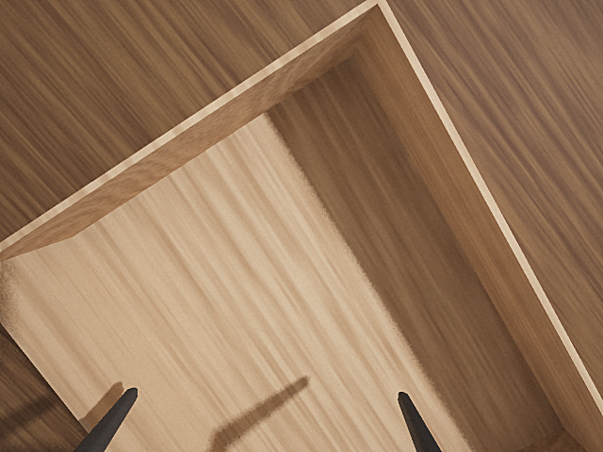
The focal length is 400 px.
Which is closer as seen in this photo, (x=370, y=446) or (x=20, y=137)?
(x=20, y=137)

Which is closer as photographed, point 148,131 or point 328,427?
point 148,131

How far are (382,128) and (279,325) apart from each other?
110 mm

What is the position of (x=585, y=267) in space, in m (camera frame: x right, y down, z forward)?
(0.144, 0.021, 0.200)

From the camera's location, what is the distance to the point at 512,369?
0.21m

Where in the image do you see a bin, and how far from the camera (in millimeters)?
[301, 276], 198 millimeters

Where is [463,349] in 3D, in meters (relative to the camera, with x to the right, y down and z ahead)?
(0.084, 0.064, 0.205)

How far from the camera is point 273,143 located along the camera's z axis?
18.7 centimetres

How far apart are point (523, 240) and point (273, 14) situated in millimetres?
162

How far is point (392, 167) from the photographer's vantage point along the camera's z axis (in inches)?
7.44

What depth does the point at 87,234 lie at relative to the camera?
195 mm

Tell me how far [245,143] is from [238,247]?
0.165ft

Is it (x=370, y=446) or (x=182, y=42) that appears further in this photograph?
(x=370, y=446)

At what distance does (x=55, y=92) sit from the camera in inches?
7.34

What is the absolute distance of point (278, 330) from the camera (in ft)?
0.67

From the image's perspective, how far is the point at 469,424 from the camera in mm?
212

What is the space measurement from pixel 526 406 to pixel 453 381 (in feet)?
0.14

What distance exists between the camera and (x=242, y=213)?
0.19 metres
